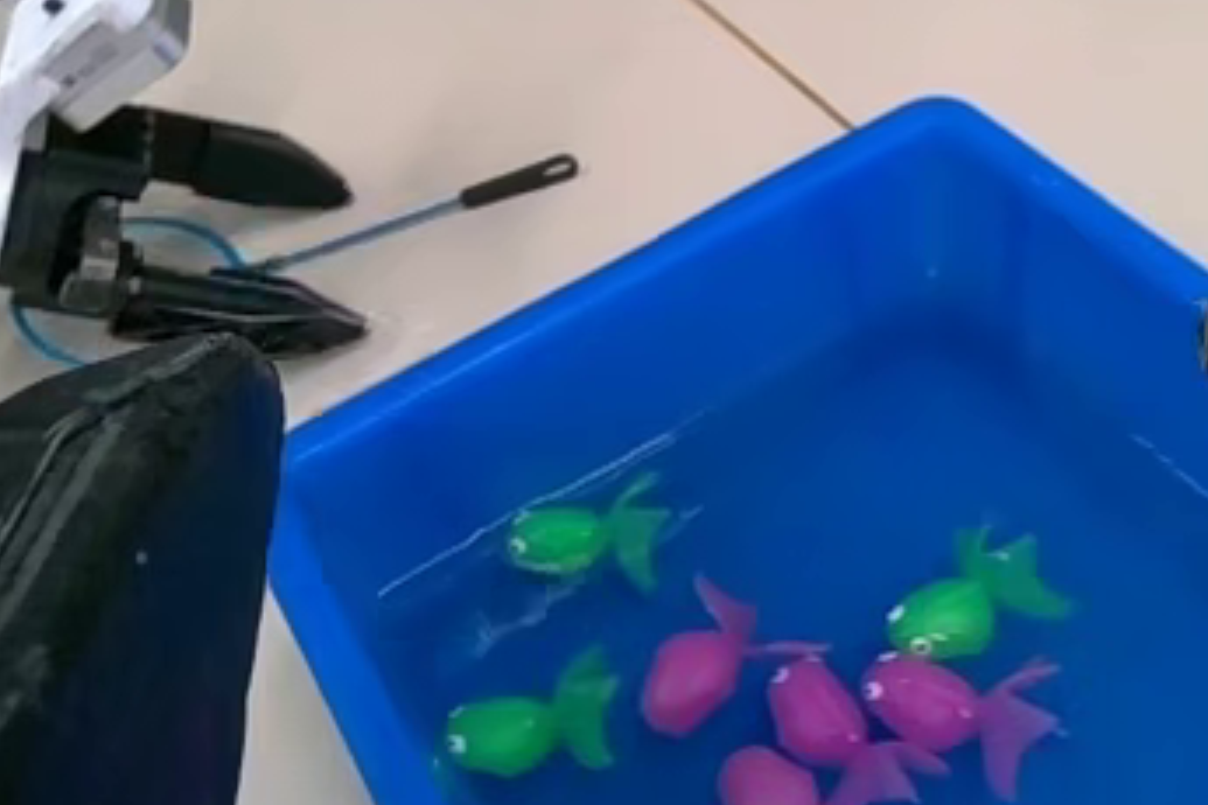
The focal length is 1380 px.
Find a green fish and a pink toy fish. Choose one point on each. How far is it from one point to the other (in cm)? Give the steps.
Green fish: at (943, 617), depth ≈ 29.3 cm
Pink toy fish: at (817, 719), depth ≈ 27.9 cm
Difference across the image ≈ 3.3 cm
Depth difference = 29.3 - 27.9 = 1.4 cm
Straight-line distance = √(difference across the image² + depth difference²) = √(3.3² + 1.4²) = 3.6 cm
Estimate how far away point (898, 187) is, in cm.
33.8
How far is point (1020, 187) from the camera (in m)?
0.313
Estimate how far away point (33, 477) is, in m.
0.069
